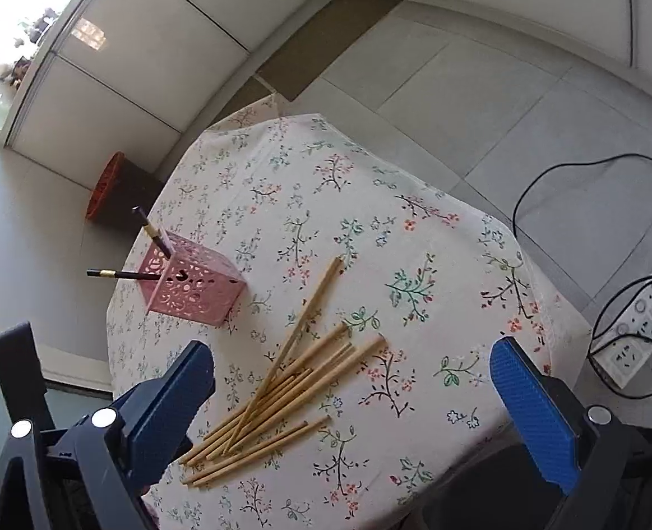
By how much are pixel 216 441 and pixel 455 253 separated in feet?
1.07

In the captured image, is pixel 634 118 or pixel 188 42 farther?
pixel 188 42

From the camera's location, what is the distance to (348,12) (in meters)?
0.97

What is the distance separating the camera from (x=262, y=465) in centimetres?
30.5

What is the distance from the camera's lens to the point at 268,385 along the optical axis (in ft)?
1.05

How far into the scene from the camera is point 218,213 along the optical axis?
483 mm

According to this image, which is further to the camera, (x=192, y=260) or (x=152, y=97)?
(x=152, y=97)

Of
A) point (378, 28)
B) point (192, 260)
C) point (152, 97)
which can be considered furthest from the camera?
point (152, 97)

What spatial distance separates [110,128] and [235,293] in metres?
1.10

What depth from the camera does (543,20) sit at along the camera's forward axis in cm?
41.7

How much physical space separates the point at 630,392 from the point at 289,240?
48.0 cm

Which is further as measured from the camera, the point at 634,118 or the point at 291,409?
the point at 634,118

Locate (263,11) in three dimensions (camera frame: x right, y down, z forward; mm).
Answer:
(-247, -913, 996)

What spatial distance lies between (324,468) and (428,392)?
11.7 cm

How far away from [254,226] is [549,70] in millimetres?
619

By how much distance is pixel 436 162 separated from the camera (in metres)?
0.60

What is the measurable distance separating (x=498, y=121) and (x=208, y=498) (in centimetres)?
74.5

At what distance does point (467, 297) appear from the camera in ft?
0.78

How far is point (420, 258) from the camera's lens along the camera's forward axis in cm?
27.0

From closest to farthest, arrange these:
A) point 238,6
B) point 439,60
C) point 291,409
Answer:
point 291,409, point 439,60, point 238,6

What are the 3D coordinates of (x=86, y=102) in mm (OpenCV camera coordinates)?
(-877, -560, 918)

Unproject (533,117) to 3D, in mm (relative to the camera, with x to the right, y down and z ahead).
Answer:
(368, -262, 494)

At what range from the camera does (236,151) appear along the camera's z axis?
0.51 m
